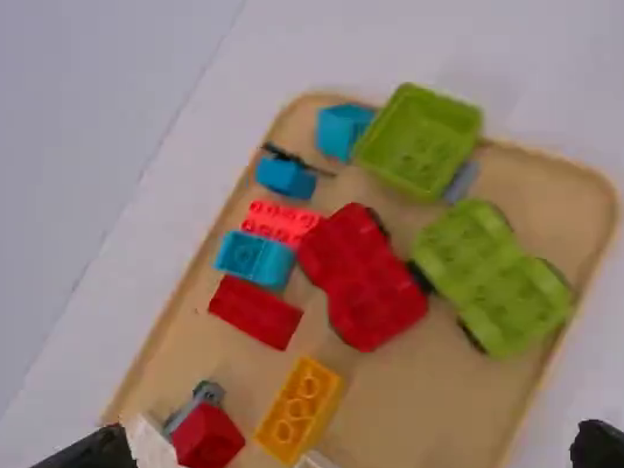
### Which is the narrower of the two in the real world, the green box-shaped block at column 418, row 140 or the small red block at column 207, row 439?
small red block

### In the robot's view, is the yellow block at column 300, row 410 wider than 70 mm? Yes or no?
no

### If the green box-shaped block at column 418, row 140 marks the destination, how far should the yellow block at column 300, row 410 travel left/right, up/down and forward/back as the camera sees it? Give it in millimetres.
right: 78, up: 178 and forward: 8

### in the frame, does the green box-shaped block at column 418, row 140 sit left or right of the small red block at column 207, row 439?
right

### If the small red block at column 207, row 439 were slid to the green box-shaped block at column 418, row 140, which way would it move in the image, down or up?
up

